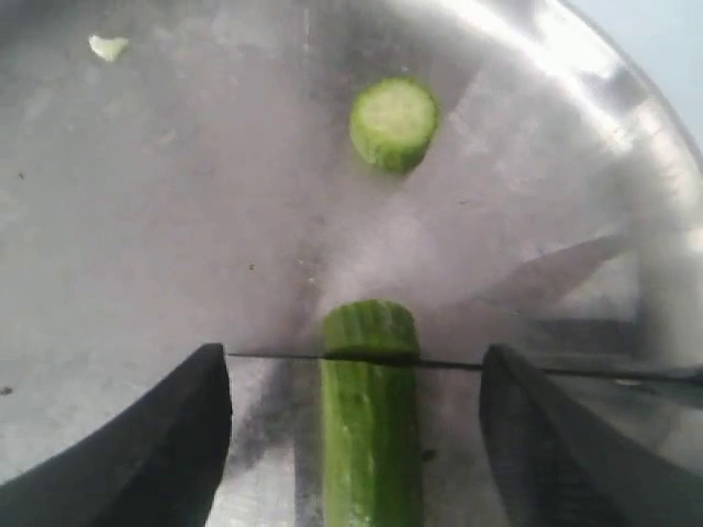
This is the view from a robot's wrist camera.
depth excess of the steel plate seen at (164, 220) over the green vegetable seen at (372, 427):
35 mm
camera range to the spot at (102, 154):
166 mm
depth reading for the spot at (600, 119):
172 mm
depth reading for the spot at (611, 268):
167 mm
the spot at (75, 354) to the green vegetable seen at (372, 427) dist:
86 mm
